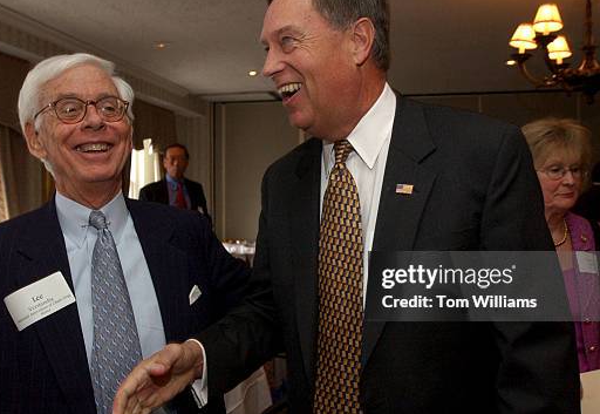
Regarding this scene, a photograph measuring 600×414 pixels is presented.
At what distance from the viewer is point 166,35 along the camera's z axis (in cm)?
652

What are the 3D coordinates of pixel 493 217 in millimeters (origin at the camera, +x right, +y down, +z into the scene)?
(359, 19, 1104)

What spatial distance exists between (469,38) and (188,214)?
19.1 feet

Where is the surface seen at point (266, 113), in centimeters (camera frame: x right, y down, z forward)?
(-60, -170, 1080)

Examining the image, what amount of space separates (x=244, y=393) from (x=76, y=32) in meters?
5.17

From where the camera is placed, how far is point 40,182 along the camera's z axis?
6.80 metres

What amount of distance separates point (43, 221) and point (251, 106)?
9.54 metres

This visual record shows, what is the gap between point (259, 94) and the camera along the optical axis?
398 inches

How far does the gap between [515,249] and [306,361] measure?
49 centimetres

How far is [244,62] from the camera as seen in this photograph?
7.81 m

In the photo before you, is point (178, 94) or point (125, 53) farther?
point (178, 94)

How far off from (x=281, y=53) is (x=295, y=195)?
1.07ft

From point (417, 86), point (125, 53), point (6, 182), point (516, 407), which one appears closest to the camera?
point (516, 407)

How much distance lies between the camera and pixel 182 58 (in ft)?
24.8

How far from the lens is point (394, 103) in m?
1.35

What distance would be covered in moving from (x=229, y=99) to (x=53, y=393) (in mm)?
9543

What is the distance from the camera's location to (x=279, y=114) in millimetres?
10736

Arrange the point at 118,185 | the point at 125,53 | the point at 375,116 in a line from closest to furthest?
the point at 375,116 → the point at 118,185 → the point at 125,53

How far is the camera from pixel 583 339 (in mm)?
1946

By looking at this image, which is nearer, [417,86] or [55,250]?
[55,250]

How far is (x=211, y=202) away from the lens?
10877mm

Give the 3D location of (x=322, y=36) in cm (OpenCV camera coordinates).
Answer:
(5, -37, 131)

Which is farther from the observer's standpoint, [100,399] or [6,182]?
[6,182]
